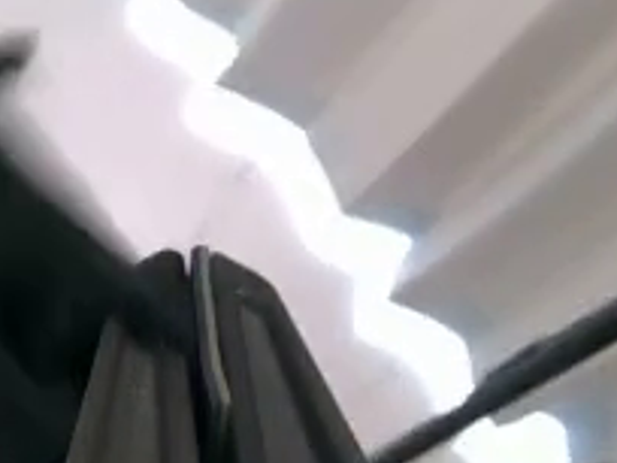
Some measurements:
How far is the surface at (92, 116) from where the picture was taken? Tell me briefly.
From the viewpoint of this photo, the surface at (92, 116) is 54.6 in away.
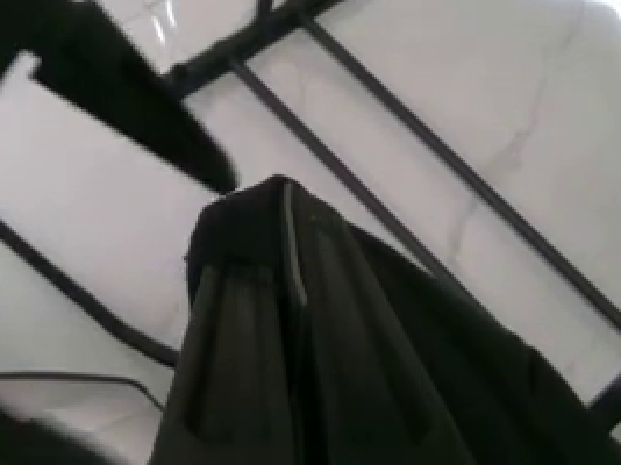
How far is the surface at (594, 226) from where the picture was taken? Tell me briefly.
From the viewpoint of this photo, the surface at (594, 226) is 44.8 in away.
